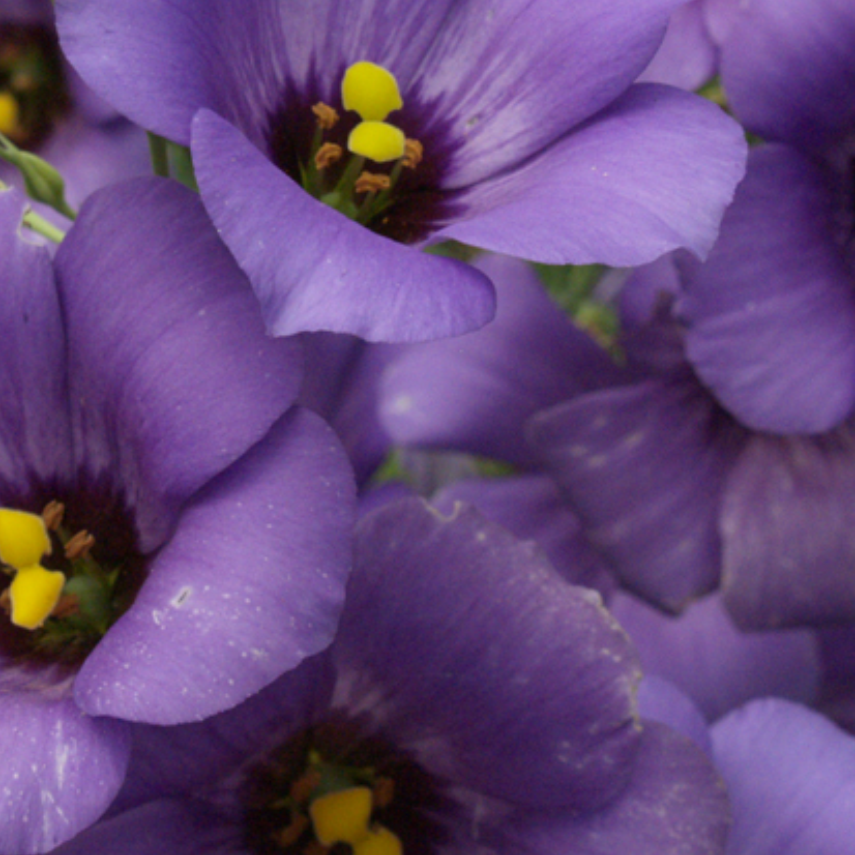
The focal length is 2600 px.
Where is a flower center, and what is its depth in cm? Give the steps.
Pixel: (340, 816)
Opposite edges: (245, 787), (437, 843)
Size in the image = √((437 − 245)² + (843 − 787)²) = 200 px
Actual size ≈ 1.9 cm
Depth = focal length × actual size / size in the image = 2600 × 1.9 / 200 = 24.7 cm
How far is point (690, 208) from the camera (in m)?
0.236
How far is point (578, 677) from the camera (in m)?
0.237
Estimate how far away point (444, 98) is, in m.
0.269
